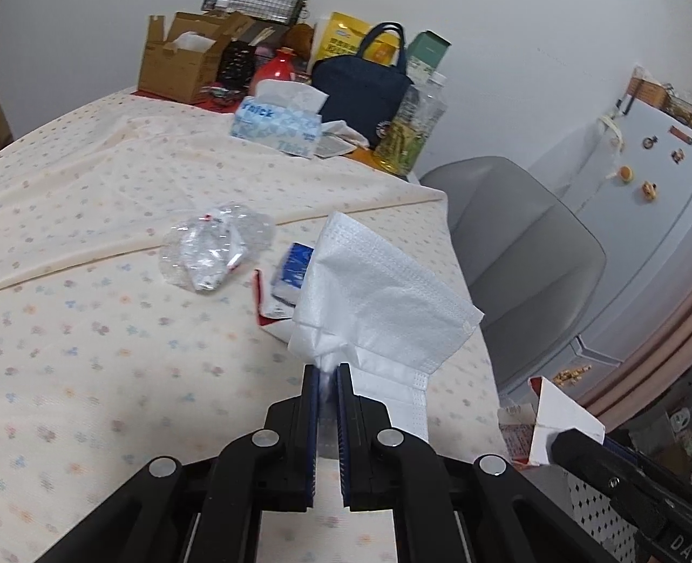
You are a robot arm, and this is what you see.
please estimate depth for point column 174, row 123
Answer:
41.9 centimeters.
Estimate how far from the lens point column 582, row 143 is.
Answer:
94.3 centimeters.
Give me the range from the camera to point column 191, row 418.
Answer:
17.4 centimeters.
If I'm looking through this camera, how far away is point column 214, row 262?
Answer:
24.0 centimeters.
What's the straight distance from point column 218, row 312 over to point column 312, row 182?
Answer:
25.7 centimeters.
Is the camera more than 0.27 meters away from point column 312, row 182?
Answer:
Yes.
